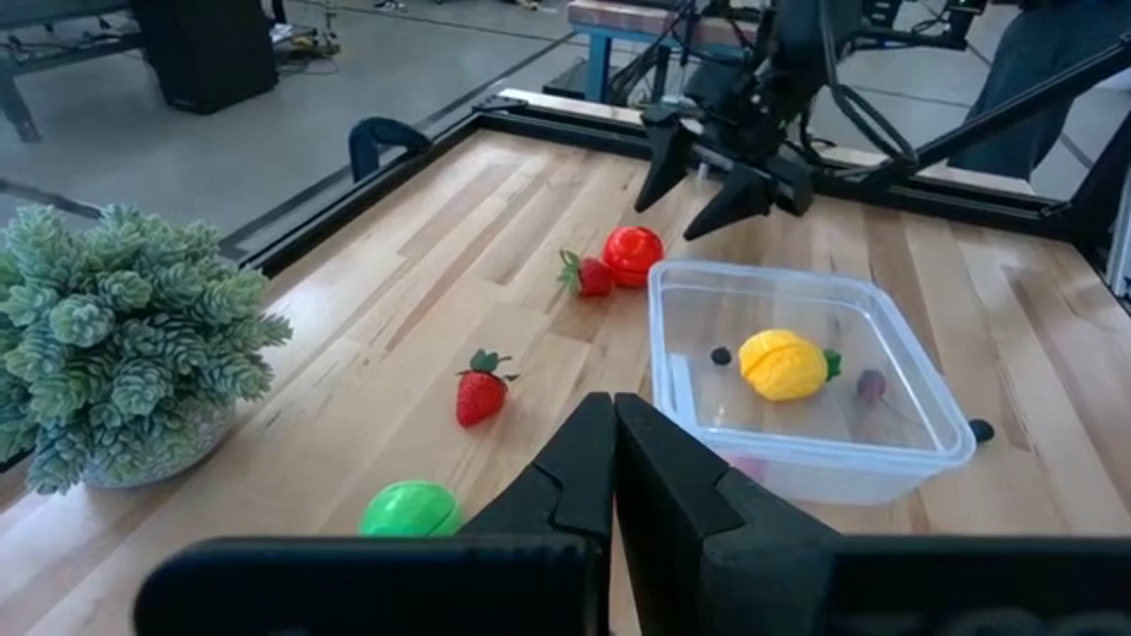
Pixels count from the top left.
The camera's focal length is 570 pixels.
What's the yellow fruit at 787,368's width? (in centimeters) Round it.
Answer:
I'd say 5cm.
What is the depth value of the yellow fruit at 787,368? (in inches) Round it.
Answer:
It's 15in away.
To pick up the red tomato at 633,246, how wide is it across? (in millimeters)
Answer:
Close to 50mm.
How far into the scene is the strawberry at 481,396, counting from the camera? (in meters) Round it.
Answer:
0.36m from the camera.
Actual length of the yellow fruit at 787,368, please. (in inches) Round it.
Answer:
3in end to end.
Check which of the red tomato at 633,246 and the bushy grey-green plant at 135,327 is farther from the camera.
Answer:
The farther one is the red tomato.
